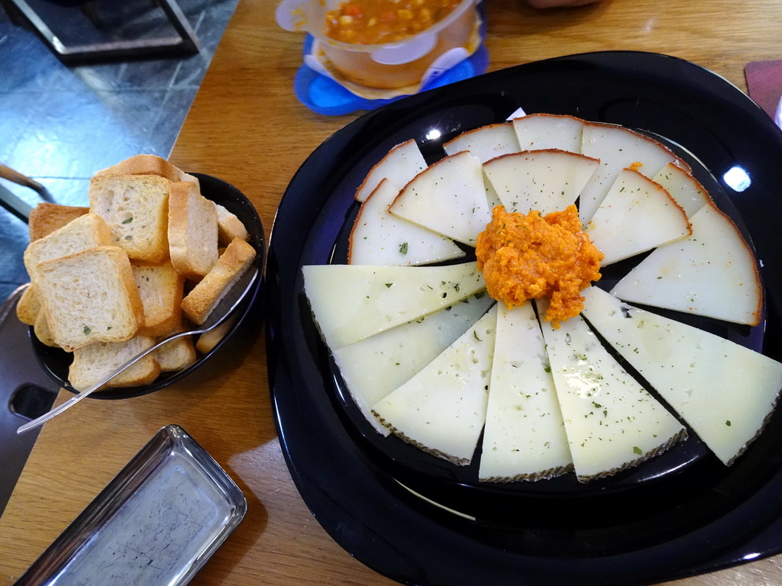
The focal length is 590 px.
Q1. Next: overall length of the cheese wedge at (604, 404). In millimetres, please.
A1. ~89 millimetres

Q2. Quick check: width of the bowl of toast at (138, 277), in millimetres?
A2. ~139 millimetres

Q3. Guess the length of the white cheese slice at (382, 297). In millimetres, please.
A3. ~94 millimetres

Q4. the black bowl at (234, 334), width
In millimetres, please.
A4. ~128 millimetres

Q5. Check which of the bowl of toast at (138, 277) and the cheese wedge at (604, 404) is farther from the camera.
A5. The bowl of toast

